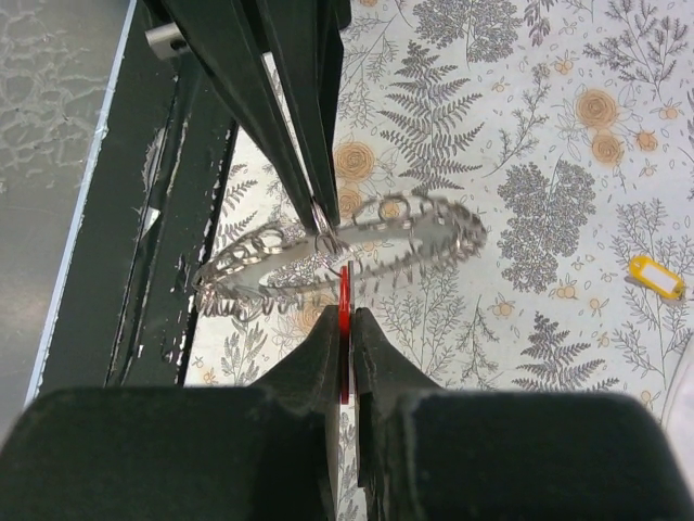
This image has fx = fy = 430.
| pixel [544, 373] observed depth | 36.6 centimeters |
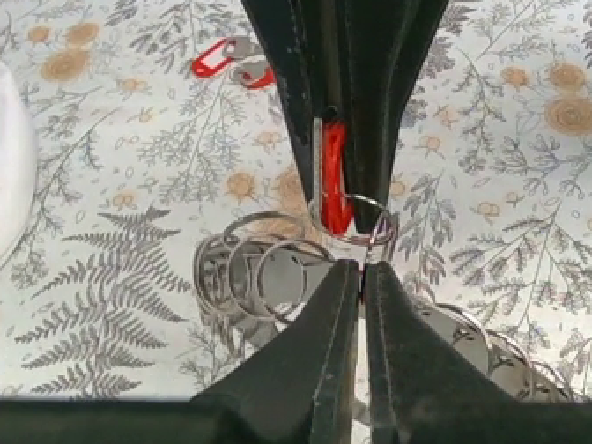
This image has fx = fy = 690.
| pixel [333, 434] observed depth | 7.4 centimeters |
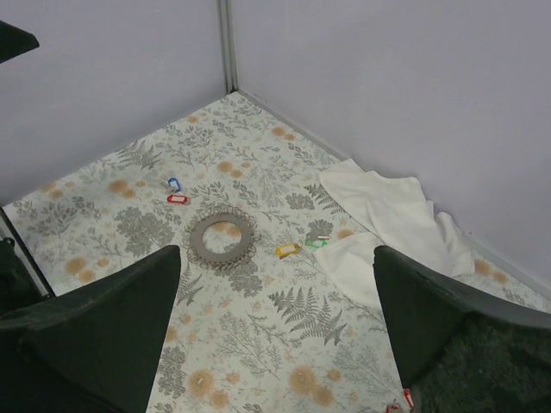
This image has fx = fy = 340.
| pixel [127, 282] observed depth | 9.7 centimeters |
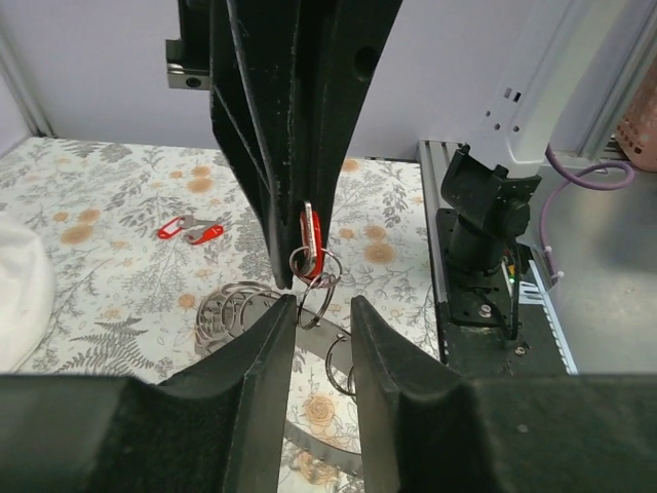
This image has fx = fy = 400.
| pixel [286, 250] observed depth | 13.8 centimeters |
